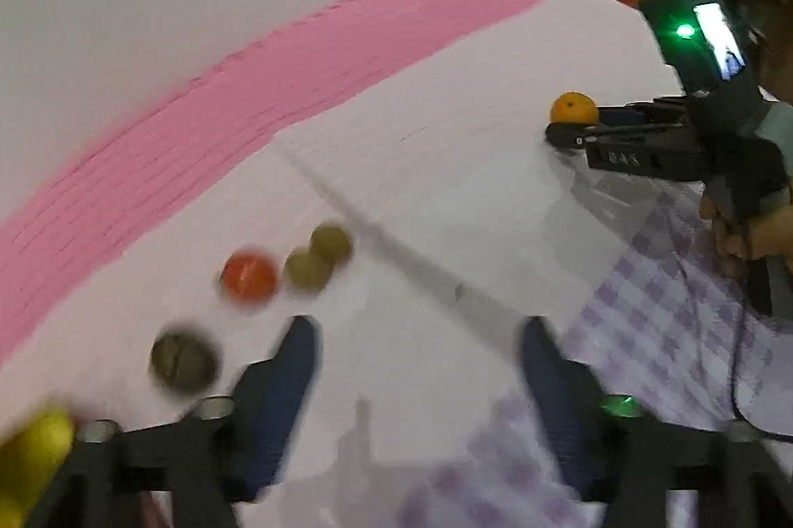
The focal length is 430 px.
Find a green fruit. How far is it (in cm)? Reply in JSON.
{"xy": [331, 242], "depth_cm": 23.4}
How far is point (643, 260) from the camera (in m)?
0.244
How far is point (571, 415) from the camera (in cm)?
7.6
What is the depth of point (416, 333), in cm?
22.0
